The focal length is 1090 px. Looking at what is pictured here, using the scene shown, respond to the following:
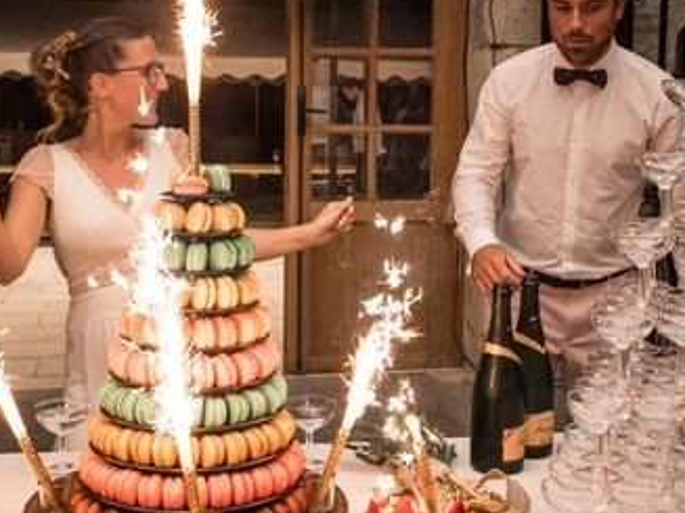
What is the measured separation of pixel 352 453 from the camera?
215cm

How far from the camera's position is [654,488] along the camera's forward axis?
5.64 feet

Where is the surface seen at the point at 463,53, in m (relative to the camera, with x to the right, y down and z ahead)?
(0.61, -1.03, 5.48)

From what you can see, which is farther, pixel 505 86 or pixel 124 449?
pixel 505 86

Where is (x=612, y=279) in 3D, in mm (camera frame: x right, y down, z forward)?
(775, 64, 3160)

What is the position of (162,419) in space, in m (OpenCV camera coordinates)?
(-0.26, 0.24, 1.59)

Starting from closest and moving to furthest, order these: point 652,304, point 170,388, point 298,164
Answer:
1. point 170,388
2. point 652,304
3. point 298,164

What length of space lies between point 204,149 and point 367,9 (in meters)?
8.47

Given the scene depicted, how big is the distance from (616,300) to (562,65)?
1446 mm

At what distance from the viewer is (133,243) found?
2694mm

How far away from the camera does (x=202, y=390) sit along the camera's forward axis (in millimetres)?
1600

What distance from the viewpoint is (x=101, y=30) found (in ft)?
8.44

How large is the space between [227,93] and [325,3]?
31.9 ft

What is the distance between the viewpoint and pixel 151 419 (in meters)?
1.61

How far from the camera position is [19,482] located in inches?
76.6

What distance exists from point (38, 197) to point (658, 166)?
4.68 feet

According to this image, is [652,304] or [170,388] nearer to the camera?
[170,388]

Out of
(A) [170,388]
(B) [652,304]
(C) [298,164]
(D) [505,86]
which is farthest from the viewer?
(C) [298,164]

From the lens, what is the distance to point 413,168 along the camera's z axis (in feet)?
18.3

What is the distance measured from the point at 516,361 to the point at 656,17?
3.79 meters

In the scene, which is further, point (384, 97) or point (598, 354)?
point (384, 97)

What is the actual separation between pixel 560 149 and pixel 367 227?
7.71 feet

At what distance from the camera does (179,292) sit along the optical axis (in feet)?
5.24
